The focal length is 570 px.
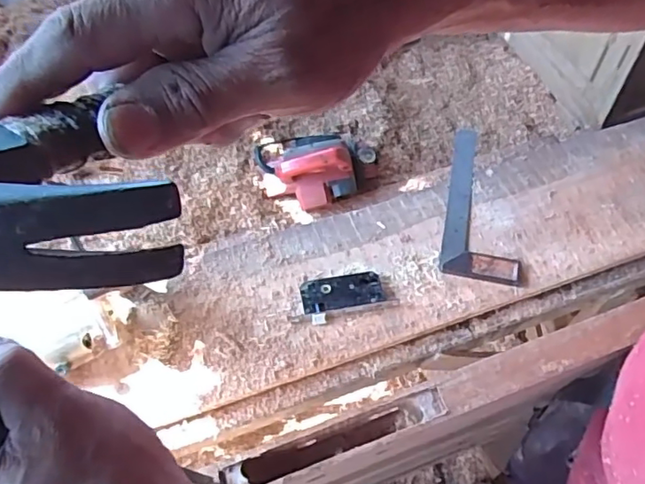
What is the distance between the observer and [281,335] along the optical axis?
83.5cm

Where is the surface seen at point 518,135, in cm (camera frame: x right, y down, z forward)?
(53.8, -29.3, 155.2)

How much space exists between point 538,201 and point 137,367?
2.263ft

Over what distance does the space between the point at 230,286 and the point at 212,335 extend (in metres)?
0.086

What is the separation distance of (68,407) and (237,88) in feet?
0.479

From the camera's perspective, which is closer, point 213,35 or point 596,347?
point 213,35

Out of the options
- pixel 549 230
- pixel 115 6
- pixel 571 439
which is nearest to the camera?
pixel 115 6

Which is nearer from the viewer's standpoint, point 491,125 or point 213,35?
point 213,35

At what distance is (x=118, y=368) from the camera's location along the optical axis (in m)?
0.820

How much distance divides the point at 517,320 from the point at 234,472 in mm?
604

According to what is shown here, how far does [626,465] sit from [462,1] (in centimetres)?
28.1

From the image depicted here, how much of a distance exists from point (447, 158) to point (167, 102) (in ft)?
4.530

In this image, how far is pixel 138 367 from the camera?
813 millimetres

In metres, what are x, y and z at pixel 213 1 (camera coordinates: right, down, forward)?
(-0.033, -0.072, 0.170)

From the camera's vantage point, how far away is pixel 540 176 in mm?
986

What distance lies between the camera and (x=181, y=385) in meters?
0.800

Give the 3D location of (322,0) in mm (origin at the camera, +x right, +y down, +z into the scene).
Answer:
(0, -76, 177)

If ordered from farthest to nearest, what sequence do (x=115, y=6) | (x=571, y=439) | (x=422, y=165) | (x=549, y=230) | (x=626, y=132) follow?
1. (x=422, y=165)
2. (x=626, y=132)
3. (x=549, y=230)
4. (x=571, y=439)
5. (x=115, y=6)

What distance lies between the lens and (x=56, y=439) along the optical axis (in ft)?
0.716

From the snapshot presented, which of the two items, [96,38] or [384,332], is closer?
[96,38]

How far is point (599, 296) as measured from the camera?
35.65 inches

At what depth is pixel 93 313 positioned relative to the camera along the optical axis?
765 mm

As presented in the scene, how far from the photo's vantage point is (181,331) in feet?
2.749
